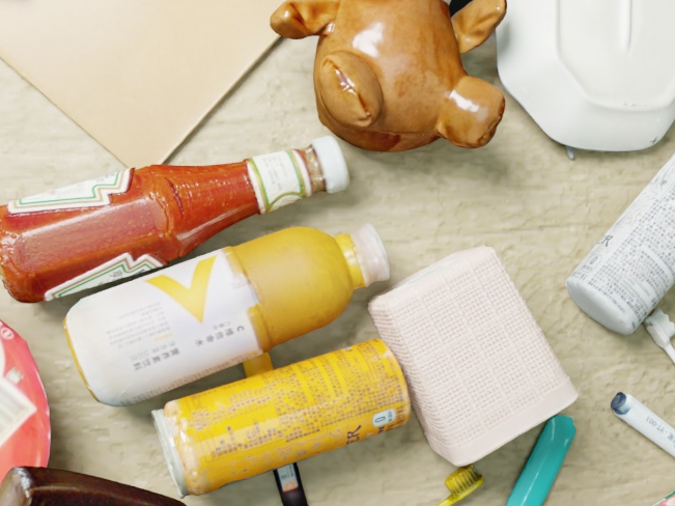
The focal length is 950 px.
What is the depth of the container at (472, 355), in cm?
60.6
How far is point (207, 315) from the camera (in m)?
0.537
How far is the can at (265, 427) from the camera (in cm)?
57.5
